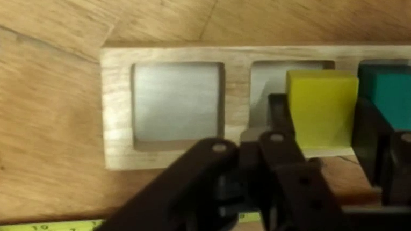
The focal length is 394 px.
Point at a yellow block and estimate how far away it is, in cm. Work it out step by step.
Pixel: (322, 110)
Opposite edges: (321, 70), (323, 147)
Apparent size = √((323 − 321)² + (147 − 70)²) = 77 px
Actual size ≈ 3.2 cm
Distance = focal length × actual size ÷ apparent size = 394 × 3.2 ÷ 77 = 16.4 cm
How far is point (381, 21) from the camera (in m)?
0.190
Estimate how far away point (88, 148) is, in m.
0.177
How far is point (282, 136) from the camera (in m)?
0.127
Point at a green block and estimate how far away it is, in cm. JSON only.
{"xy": [407, 97], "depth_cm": 17.2}
